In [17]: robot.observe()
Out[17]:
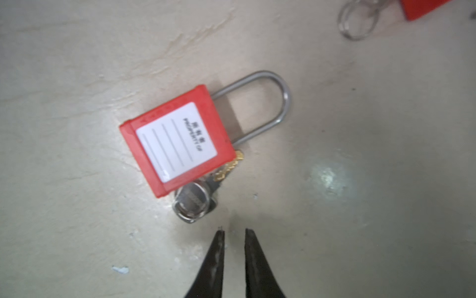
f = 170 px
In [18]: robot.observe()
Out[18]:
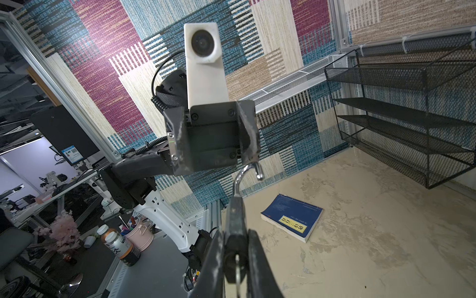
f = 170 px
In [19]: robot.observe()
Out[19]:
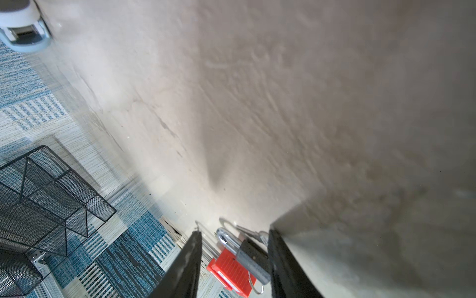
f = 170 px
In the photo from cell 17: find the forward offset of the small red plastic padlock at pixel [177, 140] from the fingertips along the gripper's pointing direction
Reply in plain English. Estimated 1.2 cm.
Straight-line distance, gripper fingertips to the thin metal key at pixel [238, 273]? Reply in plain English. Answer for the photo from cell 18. Something like 2.6 cm.
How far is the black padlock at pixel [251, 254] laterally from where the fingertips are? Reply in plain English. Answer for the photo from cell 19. 1.3 cm right to line up with the black padlock at pixel [251, 254].
